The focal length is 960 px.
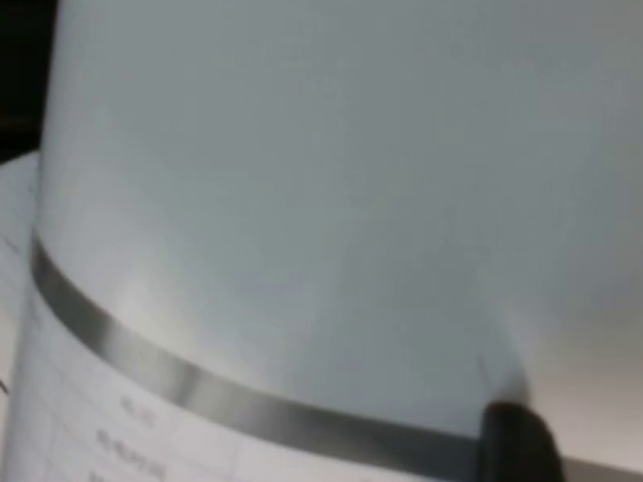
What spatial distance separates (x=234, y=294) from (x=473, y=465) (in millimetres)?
38

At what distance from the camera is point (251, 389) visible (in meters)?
0.129

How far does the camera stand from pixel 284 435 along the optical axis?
129mm

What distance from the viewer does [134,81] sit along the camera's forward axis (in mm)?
129

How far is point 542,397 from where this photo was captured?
0.121m

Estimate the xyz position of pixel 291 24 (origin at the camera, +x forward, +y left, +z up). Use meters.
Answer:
(0.113, 0.004, 0.026)

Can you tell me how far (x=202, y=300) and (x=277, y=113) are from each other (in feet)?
0.093

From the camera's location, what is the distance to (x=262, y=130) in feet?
0.390

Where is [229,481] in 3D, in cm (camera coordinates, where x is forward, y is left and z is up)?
(13.4, 1.3, -3.3)

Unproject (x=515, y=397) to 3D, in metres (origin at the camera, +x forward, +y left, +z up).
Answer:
(0.121, -0.024, -0.020)

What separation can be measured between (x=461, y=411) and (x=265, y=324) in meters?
0.027

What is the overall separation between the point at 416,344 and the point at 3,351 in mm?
246

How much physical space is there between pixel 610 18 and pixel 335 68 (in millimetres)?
31

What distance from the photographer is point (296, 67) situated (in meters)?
0.115

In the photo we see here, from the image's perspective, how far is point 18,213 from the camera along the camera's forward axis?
12.15 inches

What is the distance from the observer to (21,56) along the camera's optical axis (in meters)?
0.206

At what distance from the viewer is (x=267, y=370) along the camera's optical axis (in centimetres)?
12.7
